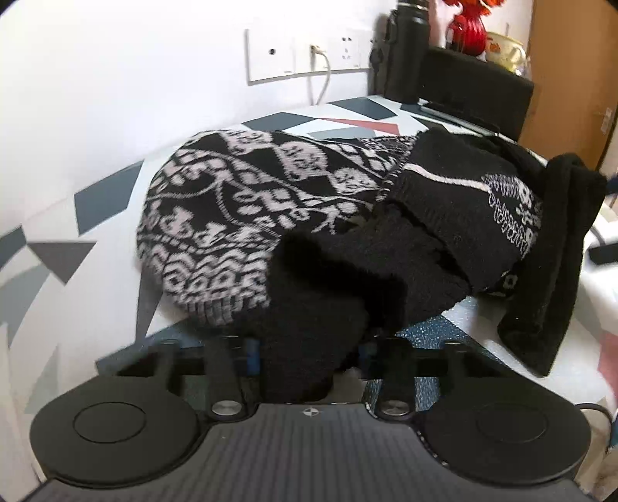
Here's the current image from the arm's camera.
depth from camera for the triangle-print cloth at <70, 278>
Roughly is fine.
8in.
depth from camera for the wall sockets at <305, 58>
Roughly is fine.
16in.
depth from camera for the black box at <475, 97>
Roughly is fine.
19in.
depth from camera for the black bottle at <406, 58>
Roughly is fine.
18in.
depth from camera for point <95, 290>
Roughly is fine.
7in.
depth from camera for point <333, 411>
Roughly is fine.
2in.
